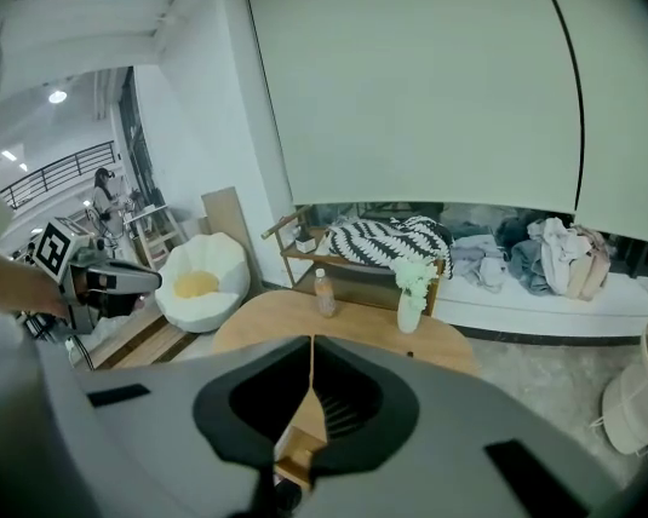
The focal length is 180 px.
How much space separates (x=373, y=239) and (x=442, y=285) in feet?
2.012

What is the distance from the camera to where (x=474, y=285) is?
80.8 cm

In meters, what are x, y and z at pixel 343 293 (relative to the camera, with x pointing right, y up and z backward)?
(0.095, -0.169, -0.887)

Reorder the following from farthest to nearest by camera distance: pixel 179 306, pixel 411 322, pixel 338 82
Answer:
pixel 179 306 > pixel 338 82 > pixel 411 322

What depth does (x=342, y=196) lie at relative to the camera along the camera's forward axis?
112.4 centimetres

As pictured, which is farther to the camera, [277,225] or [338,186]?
[338,186]

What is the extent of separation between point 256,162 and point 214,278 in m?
1.042

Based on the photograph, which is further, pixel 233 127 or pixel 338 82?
pixel 233 127

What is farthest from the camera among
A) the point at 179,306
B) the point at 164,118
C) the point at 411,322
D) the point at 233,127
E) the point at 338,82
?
the point at 164,118

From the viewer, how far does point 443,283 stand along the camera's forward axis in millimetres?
922

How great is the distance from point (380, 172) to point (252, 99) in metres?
0.934

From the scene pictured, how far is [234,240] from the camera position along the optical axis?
1571 mm

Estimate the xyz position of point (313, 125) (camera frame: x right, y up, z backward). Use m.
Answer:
(-0.059, 0.813, -0.956)

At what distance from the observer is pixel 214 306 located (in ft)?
3.969

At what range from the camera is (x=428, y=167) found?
2.632 feet

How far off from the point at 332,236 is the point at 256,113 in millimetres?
976

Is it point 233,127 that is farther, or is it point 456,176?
point 233,127

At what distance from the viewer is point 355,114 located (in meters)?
0.821

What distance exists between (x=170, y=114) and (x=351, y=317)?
8.194 ft

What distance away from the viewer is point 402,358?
3.02 inches

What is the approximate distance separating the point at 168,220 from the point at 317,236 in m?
1.813

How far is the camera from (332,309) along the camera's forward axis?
28.41 inches

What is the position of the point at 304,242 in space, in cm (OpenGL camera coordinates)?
(-8.4, 7.1, -79.2)
